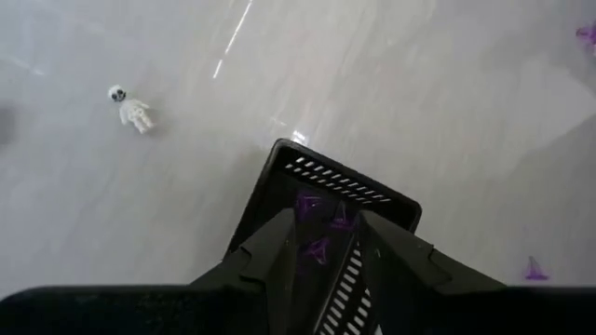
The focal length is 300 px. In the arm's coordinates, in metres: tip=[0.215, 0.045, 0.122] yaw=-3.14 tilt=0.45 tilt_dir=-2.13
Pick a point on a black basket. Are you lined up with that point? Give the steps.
Black basket: at (307, 182)
Going straight down, the gripper lands at: (273, 200)
Gap right in the picture ≈ 0.026 m
Gap up in the picture ≈ 0.013 m
Picture right, in the arm's axes = (cos(yaw), sin(yaw)) = (cos(-3.14), sin(-3.14)) = (-1.000, -0.002)
Picture up, in the arm's axes = (-sin(yaw), cos(yaw)) = (0.002, -1.000)
Move = gap right × picture right + gap up × picture up = 0.026 × (-1.000, -0.002) + 0.013 × (0.002, -1.000) = (-0.026, -0.013) m
Goal = tip + move = (0.215, 0.045) + (-0.026, -0.013) = (0.189, 0.032) m
Length of the move = √((-0.026)² + (-0.013)²) = 0.029 m
Lined up (within 0.02 m)? 0.029 ≥ 0.02, so no
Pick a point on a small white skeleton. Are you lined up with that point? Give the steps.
Small white skeleton: at (133, 114)
Going straight down, the gripper lands at: (273, 200)
Gap right in the picture ≈ -0.096 m
Gap up in the picture ≈ 0.059 m
Picture right, in the arm's axes = (cos(yaw), sin(yaw)) = (cos(-3.14), sin(-3.14)) = (-1.000, -0.002)
Picture up, in the arm's axes = (-sin(yaw), cos(yaw)) = (0.002, -1.000)
Move = gap right × picture right + gap up × picture up = -0.096 × (-1.000, -0.002) + 0.059 × (0.002, -1.000) = (0.096, -0.059) m
Goal = tip + move = (0.215, 0.045) + (0.096, -0.059) = (0.311, -0.014) m
Length of the move = √(0.096² + (-0.059)²) = 0.113 m
Lined up (within 0.02 m)? 0.113 ≥ 0.02, so no
